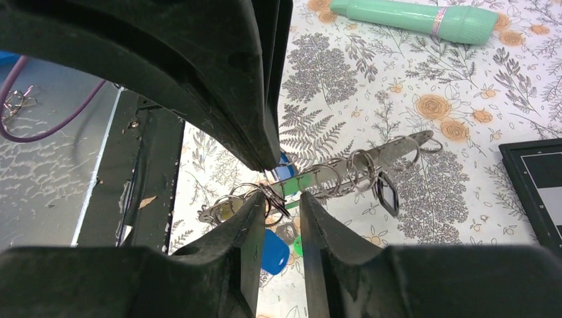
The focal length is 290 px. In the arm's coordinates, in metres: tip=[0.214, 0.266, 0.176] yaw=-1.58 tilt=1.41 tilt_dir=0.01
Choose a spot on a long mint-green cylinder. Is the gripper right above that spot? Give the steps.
Long mint-green cylinder: at (463, 26)
Spot straight below the gripper: (282, 197)
Gap right in the picture ≈ 0.217 m
Gap up in the picture ≈ 0.279 m
Picture right, in the arm's axes = (cos(yaw), sin(yaw)) = (cos(-1.58), sin(-1.58)) = (-0.009, -1.000)
Picture up, in the arm's axes = (-sin(yaw), cos(yaw)) = (1.000, -0.009)
Move = gap right × picture right + gap up × picture up = 0.217 × (-0.009, -1.000) + 0.279 × (1.000, -0.009) = (0.277, -0.220) m
Target = tip + move = (0.214, 0.266) + (0.277, -0.220) = (0.491, 0.046) m
Length of the move = √(0.277² + (-0.220)²) = 0.354 m
Lined up (within 0.02 m)? 0.354 ≥ 0.02, so no
